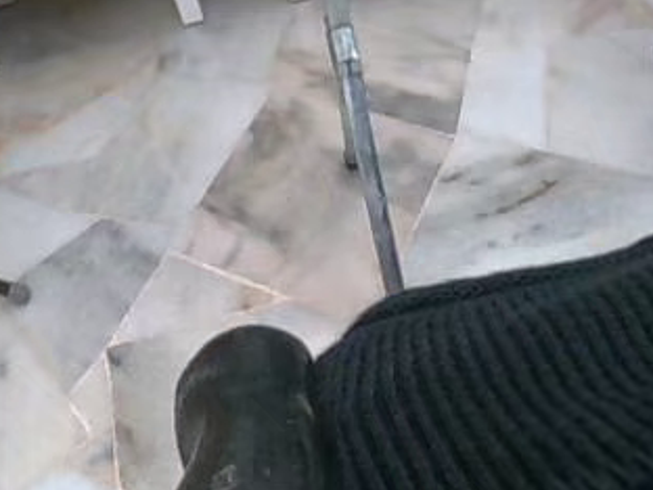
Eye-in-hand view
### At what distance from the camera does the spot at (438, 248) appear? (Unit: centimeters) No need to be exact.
104 centimeters

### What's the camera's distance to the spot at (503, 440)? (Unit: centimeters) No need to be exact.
6 centimeters

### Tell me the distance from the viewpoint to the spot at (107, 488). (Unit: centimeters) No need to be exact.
89 centimeters

